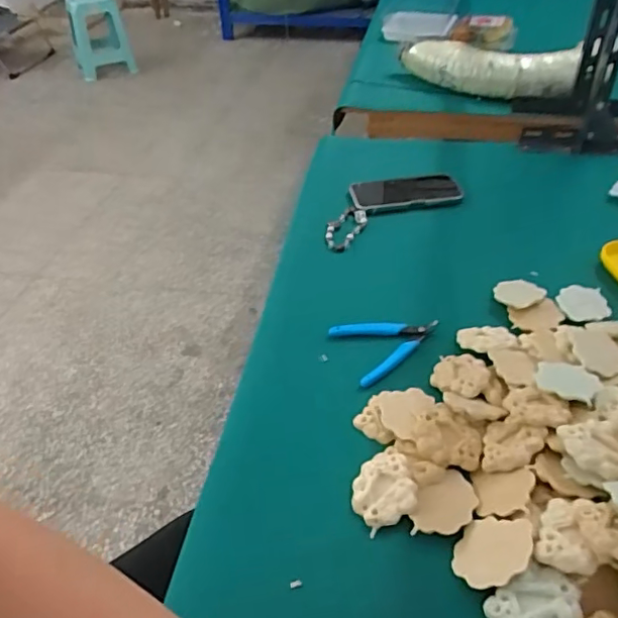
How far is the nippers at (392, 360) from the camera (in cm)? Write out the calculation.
Endpoints: (328, 330), (433, 330)
Real span ~ 12.0 cm
Apparent span = 433 - 328 = 105 px
Focal length ~ 570 px
Depth = focal length * real span / apparent span = 570 * 12.0 / 105 = 65.1 cm
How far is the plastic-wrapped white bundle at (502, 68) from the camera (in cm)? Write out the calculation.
Endpoints: (403, 66), (578, 69)
Real span ~ 37.1 cm
Apparent span = sqrt((578 - 403)**2 + (69 - 66)**2) = 175 px
Depth = focal length * real span / apparent span = 570 * 37.1 / 175 = 120.8 cm
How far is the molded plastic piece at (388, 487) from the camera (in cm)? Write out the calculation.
Endpoints: (353, 510), (411, 473)
Real span ~ 6.2 cm
Apparent span = sqrt((411 - 353)**2 + (510 - 473)**2) = 69 px
Depth = focal length * real span / apparent span = 570 * 6.2 / 69 = 51.2 cm
